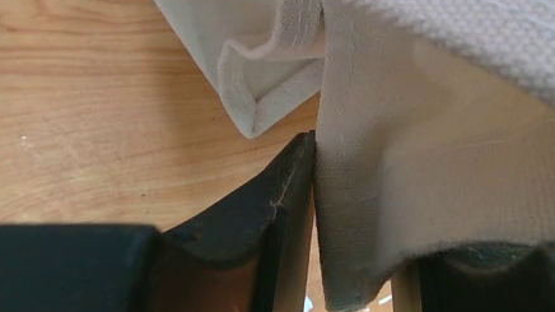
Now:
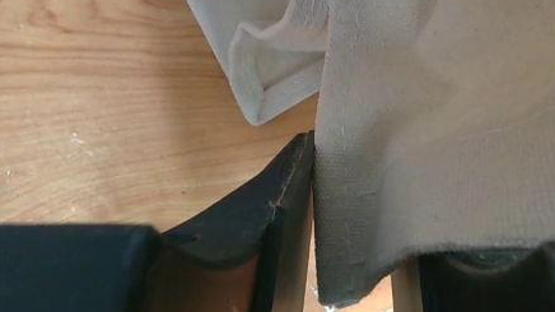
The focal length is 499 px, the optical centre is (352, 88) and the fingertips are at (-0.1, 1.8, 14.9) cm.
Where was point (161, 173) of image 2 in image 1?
[119, 176]
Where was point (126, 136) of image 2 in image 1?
[80, 138]
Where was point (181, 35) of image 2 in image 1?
[136, 30]
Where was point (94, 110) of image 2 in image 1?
[44, 112]
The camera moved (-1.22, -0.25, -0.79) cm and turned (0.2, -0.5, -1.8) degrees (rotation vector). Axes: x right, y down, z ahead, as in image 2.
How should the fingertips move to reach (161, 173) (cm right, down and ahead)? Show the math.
Match in image 1: (119, 176)
Lens distortion: small
With the camera's turn undone = (119, 176) rotated by (-0.2, 0.5, 1.8) degrees = (121, 170)
Disparity in x = 121 - 161 = -40 px
Pixels from centre = 121 - 352 = -231 px
Depth = (focal length * move right - pixels from centre * move ahead) / disparity = (499 * (-1.22) - (-231) * (-0.79)) / (-40) = (-608.78 - 182.49) / (-40) = -791.27 / (-40) = 19.8 cm
Right of the camera = (x - centre x) * depth / focal length = (161 - 352) * 19.8 / 499 = -7.6 cm
Down from the camera = (y - centre y) * depth / focal length = (173 - 88) * 19.8 / 499 = 3.4 cm
From the fingertips = (right, down, depth) - fingertips = (-7.6, 3.4, 19.8) - (-0.1, 1.8, 14.9) = (-7.5, 1.6, 4.9) cm
Between the fingers? no
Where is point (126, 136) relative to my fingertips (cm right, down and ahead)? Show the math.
Match in image 1: (80, 138)
Lens distortion: small
With the camera's turn undone = (80, 138) rotated by (-0.2, 0.5, 1.8) degrees = (84, 131)
Disparity in x = 84 - 126 = -42 px
Pixels from centre = 84 - 352 = -268 px
Depth = (focal length * move right - pixels from centre * move ahead) / disparity = (499 * (-1.22) - (-268) * (-0.79)) / (-42) = (-608.78 - 211.72) / (-42) = -820.5 / (-42) = 19.5 cm
Right of the camera = (x - centre x) * depth / focal length = (126 - 352) * 19.5 / 499 = -8.8 cm
Down from the camera = (y - centre y) * depth / focal length = (136 - 88) * 19.5 / 499 = 1.9 cm
From the fingertips = (right, down, depth) - fingertips = (-8.8, 1.9, 19.5) - (-0.1, 1.8, 14.9) = (-8.7, 0.1, 4.6) cm
Between the fingers? no
